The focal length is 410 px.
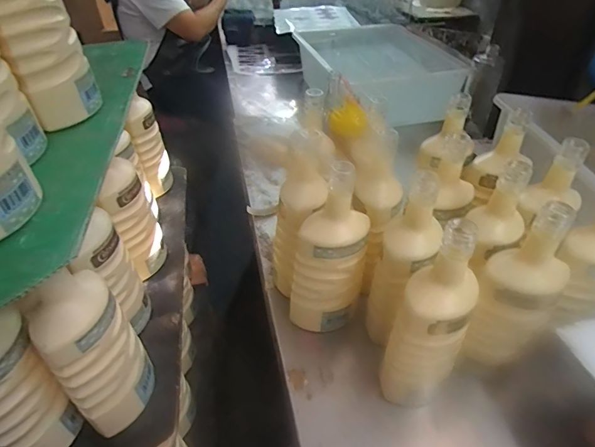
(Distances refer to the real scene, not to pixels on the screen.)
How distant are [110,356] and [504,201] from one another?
18.94 inches

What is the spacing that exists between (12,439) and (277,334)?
0.32 metres

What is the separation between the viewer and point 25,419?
1.287 feet

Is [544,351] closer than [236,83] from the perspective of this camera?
Yes

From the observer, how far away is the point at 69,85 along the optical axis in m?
0.47

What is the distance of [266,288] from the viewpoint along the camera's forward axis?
26.19 inches

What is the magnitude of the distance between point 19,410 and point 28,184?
0.707 feet

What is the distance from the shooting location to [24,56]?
409 millimetres

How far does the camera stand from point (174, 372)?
53.1cm

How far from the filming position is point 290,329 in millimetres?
600

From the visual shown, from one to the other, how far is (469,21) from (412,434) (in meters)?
1.50

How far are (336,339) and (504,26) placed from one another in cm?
78.9

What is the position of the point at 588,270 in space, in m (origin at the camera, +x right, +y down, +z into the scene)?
(0.352, 0.057, 0.491)

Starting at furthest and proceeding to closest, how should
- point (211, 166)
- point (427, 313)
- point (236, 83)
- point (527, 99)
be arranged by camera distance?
point (211, 166)
point (236, 83)
point (527, 99)
point (427, 313)

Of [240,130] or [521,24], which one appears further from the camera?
[240,130]

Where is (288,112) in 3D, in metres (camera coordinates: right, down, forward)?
(-0.028, -0.348, 1.264)

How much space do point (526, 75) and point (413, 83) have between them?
0.25 metres

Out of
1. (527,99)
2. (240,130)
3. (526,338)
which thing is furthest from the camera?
(240,130)

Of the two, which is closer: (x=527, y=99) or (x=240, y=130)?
(x=527, y=99)

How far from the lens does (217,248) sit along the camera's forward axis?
1396 millimetres

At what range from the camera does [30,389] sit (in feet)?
1.27

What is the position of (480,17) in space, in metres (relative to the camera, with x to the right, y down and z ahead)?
(0.702, -0.789, 1.555)

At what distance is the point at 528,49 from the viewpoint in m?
0.91
